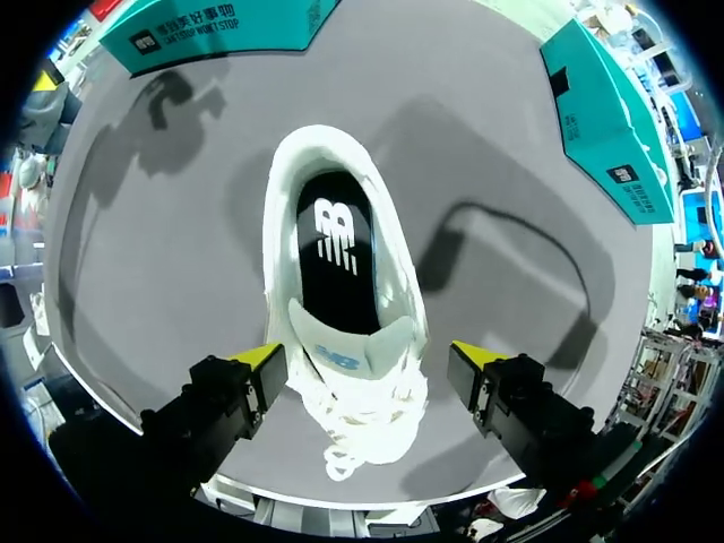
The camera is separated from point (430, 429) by 23.8 centimeters.
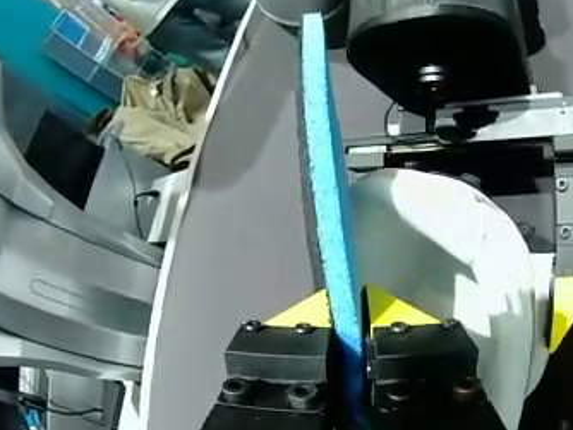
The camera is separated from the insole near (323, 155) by 9.3 centimeters.
